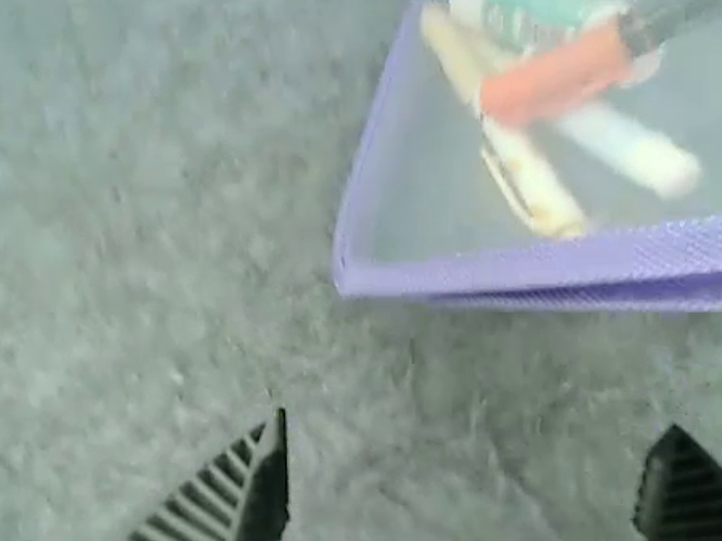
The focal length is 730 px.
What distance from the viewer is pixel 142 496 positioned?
0.26 metres

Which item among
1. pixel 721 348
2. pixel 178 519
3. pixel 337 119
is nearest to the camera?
pixel 178 519

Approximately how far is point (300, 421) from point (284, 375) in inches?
0.70

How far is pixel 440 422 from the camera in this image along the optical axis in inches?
10.03

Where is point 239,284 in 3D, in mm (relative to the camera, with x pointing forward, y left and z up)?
(279, 47, -5)

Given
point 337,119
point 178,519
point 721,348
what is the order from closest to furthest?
point 178,519 → point 721,348 → point 337,119

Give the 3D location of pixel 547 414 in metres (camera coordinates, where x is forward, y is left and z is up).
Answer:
(0.251, -0.064, -0.050)

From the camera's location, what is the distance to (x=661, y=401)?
24.7 centimetres

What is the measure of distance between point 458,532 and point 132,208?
0.18 meters

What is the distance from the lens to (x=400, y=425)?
256mm

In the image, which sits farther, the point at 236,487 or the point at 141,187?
the point at 141,187

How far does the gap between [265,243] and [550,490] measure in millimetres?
137

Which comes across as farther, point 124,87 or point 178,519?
point 124,87

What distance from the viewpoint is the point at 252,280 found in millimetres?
278

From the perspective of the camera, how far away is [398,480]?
0.25 meters

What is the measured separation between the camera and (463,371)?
0.26m

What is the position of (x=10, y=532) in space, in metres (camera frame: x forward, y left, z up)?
(0.266, 0.131, -0.098)

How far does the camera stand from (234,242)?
28.3 cm

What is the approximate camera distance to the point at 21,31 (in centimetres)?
32.0

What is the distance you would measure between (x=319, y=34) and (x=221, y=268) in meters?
0.10

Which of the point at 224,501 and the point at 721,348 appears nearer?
the point at 224,501

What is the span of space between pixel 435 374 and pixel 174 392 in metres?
0.10

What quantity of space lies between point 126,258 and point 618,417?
0.633ft
